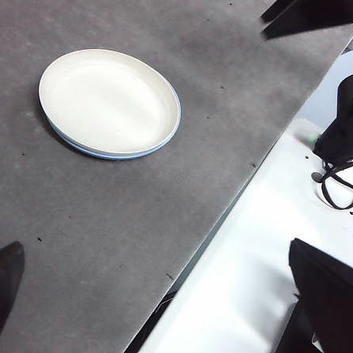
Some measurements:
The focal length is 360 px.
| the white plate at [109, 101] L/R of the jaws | Left |
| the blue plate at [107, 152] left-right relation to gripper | Left |
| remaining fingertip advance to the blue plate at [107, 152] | 14 inches |
